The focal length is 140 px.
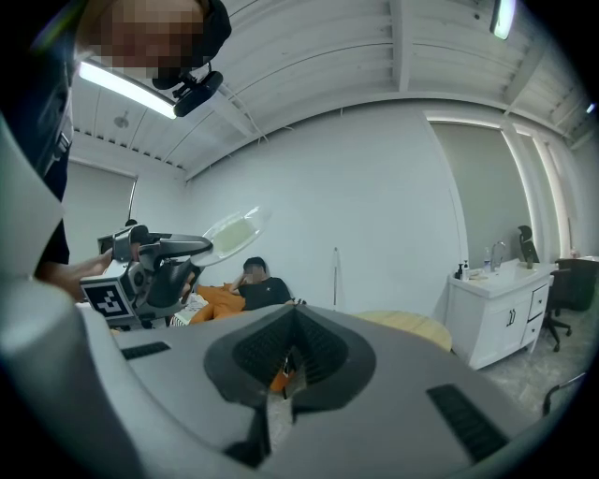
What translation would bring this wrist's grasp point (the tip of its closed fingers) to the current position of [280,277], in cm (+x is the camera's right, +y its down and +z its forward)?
(-18.5, 37.9, 137.9)

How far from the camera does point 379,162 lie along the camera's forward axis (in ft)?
3.769

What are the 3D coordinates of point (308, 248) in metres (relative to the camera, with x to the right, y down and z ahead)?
(0.100, 0.110, 1.383)

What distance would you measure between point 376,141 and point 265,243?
5.320 feet

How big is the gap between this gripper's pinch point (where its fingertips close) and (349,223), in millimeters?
1236

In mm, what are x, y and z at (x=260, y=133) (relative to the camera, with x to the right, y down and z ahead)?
(-505, -1401, 1636)

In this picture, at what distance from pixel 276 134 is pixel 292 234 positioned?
1455 millimetres

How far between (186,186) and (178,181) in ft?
0.741

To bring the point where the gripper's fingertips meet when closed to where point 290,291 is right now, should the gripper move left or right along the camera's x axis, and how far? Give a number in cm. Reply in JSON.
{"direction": "left", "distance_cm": 7.2}

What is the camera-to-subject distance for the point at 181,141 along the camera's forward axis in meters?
1.653

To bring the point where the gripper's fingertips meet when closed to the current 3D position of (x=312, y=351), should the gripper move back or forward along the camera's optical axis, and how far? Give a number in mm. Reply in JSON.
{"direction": "back", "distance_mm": 29}

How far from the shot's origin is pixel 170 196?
2.308m

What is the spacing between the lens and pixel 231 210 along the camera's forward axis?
6.349 feet

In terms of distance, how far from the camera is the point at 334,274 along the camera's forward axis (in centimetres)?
124.8

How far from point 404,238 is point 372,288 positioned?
1.653 feet

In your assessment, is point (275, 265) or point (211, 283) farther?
point (211, 283)

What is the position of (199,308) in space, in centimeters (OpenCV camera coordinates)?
(-124.5, 90.2, 148.0)

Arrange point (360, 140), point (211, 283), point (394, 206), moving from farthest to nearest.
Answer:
1. point (211, 283)
2. point (360, 140)
3. point (394, 206)

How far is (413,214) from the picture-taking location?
1.001m

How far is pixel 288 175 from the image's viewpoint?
1.564 meters

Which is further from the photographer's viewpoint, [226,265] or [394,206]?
[226,265]

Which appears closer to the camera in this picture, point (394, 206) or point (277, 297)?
point (394, 206)

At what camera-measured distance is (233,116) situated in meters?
1.349

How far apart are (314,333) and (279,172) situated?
1.775m

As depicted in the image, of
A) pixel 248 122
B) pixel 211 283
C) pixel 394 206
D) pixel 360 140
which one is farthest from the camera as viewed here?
pixel 211 283

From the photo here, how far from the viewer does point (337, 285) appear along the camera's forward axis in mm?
1226

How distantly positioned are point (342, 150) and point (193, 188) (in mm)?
3076
